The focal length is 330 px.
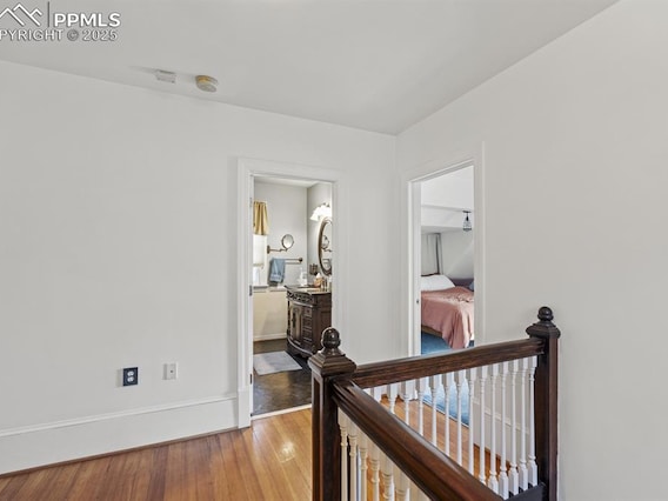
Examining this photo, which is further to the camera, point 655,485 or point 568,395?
point 568,395

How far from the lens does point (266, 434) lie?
2.44m

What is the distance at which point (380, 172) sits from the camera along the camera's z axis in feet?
10.5

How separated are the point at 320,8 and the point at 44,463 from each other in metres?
3.04

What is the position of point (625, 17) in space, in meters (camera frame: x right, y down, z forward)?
(1.34, -1.08, 1.46)

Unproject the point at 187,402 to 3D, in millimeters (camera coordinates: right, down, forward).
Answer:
(-1046, 1096, 2439)

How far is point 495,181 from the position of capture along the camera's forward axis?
212 centimetres

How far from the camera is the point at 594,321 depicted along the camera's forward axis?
156 centimetres

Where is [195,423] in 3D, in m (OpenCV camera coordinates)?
(-0.99, 1.25, 2.44)

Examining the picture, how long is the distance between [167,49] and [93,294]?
5.27ft

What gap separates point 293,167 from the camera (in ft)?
9.26

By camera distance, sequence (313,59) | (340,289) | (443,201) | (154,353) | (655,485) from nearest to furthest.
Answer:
(655,485), (313,59), (154,353), (340,289), (443,201)

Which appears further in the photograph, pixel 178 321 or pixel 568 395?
pixel 178 321

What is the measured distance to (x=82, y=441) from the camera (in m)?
2.19

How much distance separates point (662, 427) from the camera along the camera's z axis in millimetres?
1323

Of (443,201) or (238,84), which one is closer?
(238,84)

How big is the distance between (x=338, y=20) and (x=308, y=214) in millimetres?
4109

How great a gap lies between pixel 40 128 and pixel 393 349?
10.2 feet

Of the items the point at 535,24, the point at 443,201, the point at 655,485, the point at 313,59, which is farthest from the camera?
the point at 443,201

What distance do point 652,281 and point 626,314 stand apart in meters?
0.18

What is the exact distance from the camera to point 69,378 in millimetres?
2200

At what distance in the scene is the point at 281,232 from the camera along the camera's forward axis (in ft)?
18.3

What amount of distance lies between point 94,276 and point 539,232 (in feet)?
9.20
